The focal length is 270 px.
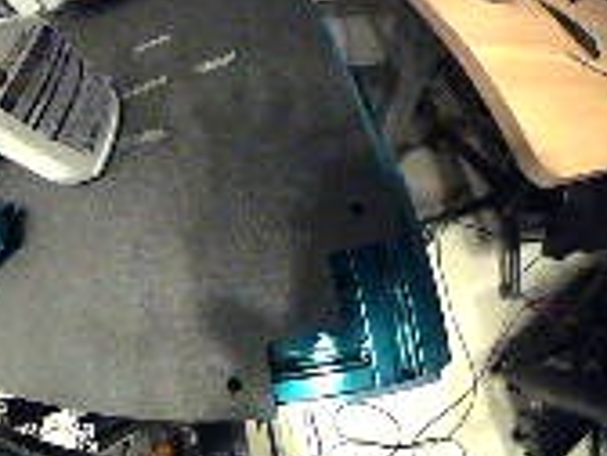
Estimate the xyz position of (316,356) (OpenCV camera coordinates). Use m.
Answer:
(0.010, 0.081, 0.163)

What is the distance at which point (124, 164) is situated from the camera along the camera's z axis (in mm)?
197

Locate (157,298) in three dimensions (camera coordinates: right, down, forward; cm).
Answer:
(-9.9, 4.8, 16.5)

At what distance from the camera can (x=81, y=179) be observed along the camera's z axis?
0.597 feet

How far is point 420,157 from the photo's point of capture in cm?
109.0

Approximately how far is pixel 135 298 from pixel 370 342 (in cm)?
16.2

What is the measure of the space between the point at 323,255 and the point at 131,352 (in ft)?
0.489

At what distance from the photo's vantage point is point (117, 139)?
0.673 feet

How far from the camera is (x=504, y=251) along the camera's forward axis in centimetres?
87.1

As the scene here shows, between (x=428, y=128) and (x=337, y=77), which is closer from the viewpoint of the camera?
(x=337, y=77)

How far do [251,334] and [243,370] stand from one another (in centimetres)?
2.3

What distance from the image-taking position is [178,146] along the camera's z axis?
197 millimetres

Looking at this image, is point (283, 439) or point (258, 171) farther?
point (283, 439)

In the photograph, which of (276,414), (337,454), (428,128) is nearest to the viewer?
(276,414)

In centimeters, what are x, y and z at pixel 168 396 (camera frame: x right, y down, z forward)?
(-8.7, 11.2, 14.6)

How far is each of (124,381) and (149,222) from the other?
11.9 centimetres

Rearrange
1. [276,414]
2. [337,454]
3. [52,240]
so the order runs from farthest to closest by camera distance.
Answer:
[337,454] → [52,240] → [276,414]

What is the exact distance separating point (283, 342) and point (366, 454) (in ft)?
3.256

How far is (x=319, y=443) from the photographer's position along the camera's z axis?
2.632 ft

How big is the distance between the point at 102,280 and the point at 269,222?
13.6 centimetres

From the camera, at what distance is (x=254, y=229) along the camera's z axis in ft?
0.574

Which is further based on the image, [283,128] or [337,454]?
[337,454]

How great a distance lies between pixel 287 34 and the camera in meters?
0.227
